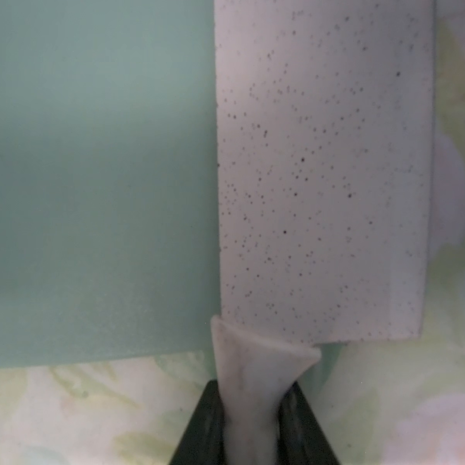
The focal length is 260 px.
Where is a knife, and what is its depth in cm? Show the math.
Pixel: (320, 168)
Edge pixels: (219, 231), (427, 233)
Size in the image = sqrt((427 - 219)**2 + (233 - 231)**2) = 208 px
True size ~ 7.1 cm
Distance = focal length * true size / size in the image = 260 * 7.1 / 208 = 8.9 cm
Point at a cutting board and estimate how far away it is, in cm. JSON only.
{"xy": [30, 161], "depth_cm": 8.9}
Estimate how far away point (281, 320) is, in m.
0.089
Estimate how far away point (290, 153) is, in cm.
8.8
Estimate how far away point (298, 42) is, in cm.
8.4
